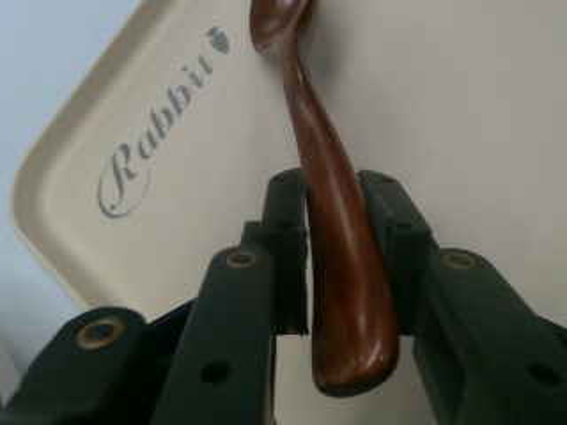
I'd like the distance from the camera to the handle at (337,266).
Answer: Somewhere near 3.4 in.
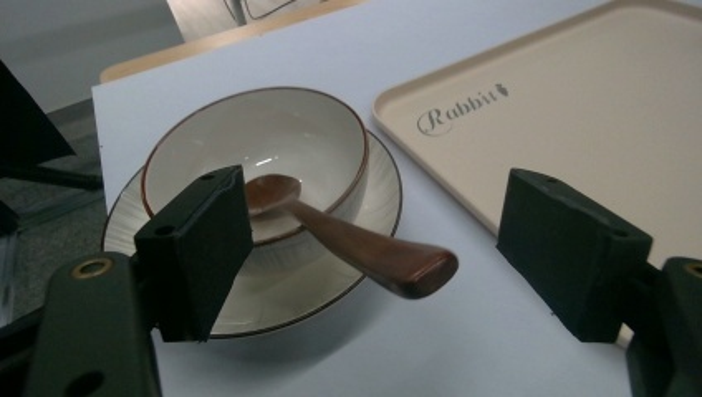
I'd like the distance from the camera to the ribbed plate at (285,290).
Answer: Somewhere near 7.7 in.
